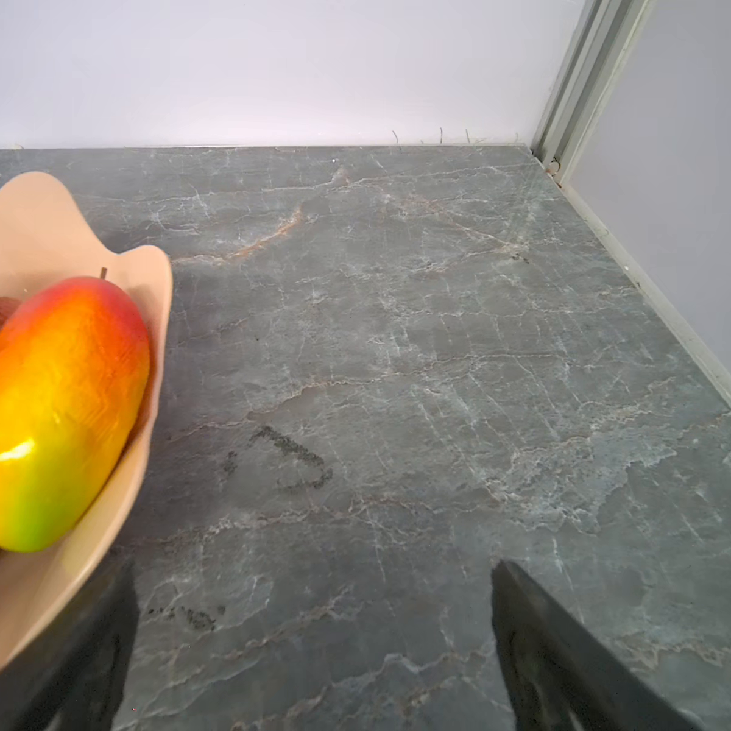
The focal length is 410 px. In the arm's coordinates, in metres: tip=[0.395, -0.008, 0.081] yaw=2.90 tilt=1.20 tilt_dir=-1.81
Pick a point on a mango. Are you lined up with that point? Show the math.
Mango: pixel (60, 379)
Where the gripper would land if lowered vertically: (309, 642)
Offset right in the picture ≈ -0.068 m
Offset up in the picture ≈ 0.044 m
Picture right, in the arm's axes = (cos(yaw), sin(yaw)) = (cos(2.90), sin(2.90)) = (-0.971, 0.239)
Picture up, in the arm's axes = (-sin(yaw), cos(yaw)) = (-0.239, -0.971)
Move = offset right · picture right + offset up · picture up = -0.068 · (-0.971, 0.239) + 0.044 · (-0.239, -0.971) = (0.056, -0.059) m
Target = tip + move = (0.395, -0.008) + (0.056, -0.059) = (0.451, -0.067) m
Length of the move = √(0.056² + (-0.059)²) = 0.081 m
Lined up (within 0.02 m)? 0.081 ≥ 0.02, so no
